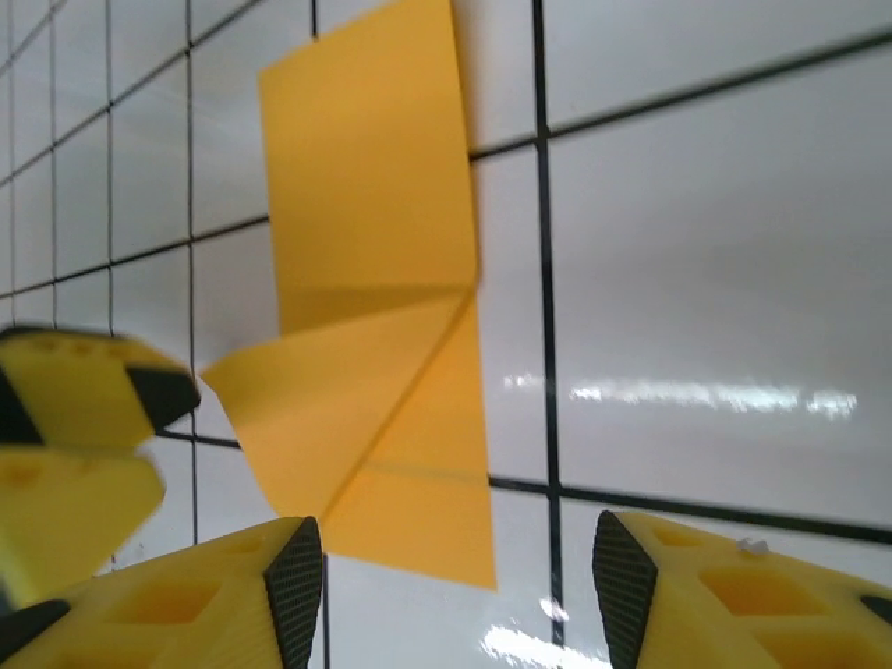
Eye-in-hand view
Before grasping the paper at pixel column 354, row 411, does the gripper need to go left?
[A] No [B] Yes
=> B
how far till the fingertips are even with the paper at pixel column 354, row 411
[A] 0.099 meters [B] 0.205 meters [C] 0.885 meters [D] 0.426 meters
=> A
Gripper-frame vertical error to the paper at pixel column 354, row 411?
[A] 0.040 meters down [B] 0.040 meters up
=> A
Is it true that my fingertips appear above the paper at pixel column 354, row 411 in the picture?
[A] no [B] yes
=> A
